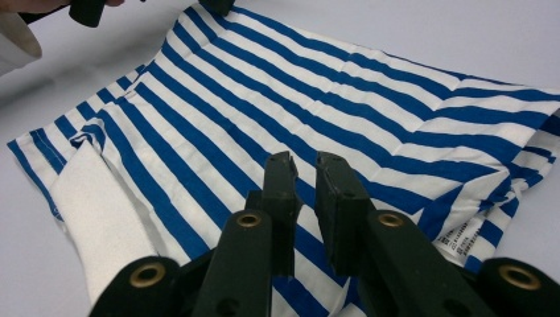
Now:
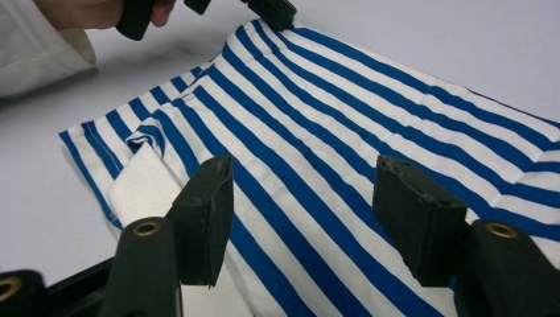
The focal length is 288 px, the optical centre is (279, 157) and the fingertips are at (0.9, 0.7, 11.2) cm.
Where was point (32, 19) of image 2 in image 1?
out of view
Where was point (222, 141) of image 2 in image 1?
[158, 130]
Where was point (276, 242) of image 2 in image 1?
[197, 211]
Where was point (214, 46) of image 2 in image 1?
[158, 40]
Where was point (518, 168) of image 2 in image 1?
[419, 118]
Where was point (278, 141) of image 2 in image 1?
[206, 123]
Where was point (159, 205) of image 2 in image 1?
[93, 193]
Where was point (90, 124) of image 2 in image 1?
[39, 131]
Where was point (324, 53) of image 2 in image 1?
[258, 33]
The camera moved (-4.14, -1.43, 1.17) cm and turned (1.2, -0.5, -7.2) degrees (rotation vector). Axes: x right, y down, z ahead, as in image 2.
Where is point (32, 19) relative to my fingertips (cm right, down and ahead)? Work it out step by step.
Match in image 1: out of view, so can't triangulate
Depth by eye ≈ 20.4 cm
Right of the camera ≈ -17.6 cm
Down from the camera ≈ -9.9 cm
Offset = (right, down, depth) − fingertips = (-17.6, -9.9, 20.4) − (0.9, 0.7, 11.2) = (-18.5, -10.6, 9.2) cm
Between the fingers? no
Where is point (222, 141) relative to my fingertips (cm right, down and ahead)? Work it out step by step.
Match in image 1: (158, 130)
Lens distortion: small
With the camera's turn undone = (158, 130) rotated by (-1.2, 0.5, 7.2) degrees = (165, 121)
Disparity in x = 165 − 222 = -57 px
Pixels from centre = 165 − 279 = -114 px
Depth = (focal length × move right − pixels from centre × move ahead) / disparity = (288 × (-4.14) − (-114) × 1.17) / (-57) = (-1192.32 − (-133.38)) / (-57) = -1058.94 / (-57) = 18.6 cm
Right of the camera = (x − centre x) × depth / focal length = (222 − 279) × 18.6 / 288 = -3.7 cm
Down from the camera = (y − centre y) × depth / focal length = (141 − 157) × 18.6 / 288 = -1.0 cm
Offset = (right, down, depth) − fingertips = (-3.7, -1.0, 18.6) − (0.9, 0.7, 11.2) = (-4.6, -1.7, 7.4) cm
Between the fingers? no
